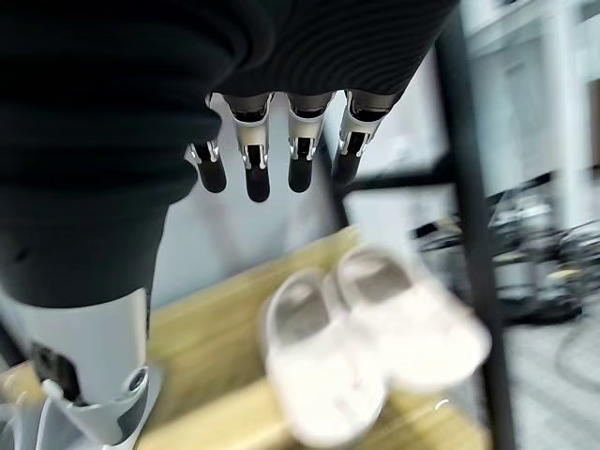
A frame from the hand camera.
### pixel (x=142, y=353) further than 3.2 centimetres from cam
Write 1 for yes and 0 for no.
1

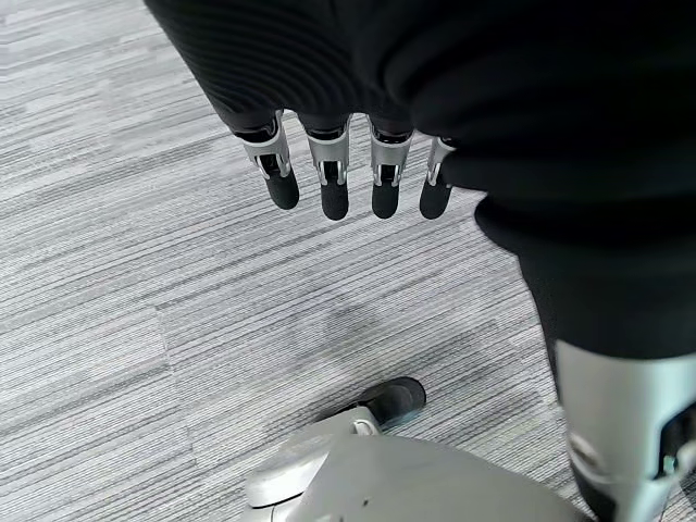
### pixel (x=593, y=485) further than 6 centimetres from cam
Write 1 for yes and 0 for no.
1

